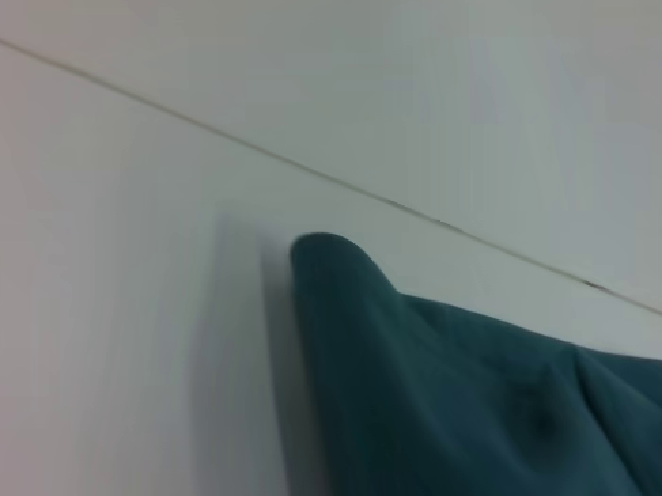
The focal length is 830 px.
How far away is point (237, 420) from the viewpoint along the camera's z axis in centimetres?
24.9

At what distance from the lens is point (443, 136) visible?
0.43 metres

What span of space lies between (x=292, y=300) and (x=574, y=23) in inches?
18.18

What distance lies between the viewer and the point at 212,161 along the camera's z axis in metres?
0.31

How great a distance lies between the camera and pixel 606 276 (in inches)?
18.06

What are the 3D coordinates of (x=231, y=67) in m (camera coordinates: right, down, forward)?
(-0.041, -0.075, 0.346)

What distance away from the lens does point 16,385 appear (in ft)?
0.69

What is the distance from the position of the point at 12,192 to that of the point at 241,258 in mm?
78

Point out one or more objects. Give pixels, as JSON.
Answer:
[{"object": "shirt", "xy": [468, 454]}]

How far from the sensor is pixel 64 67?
11.23 inches

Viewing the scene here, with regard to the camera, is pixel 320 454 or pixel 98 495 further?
pixel 320 454

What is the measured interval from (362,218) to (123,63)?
0.368ft

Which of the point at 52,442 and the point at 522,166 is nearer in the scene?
the point at 52,442

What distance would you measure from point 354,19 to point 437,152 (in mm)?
84

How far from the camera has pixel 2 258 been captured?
0.23 m

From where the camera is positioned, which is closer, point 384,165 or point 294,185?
point 294,185

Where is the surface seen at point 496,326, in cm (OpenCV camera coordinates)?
(7.0, 3.3, 34.9)

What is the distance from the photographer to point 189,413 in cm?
24.0
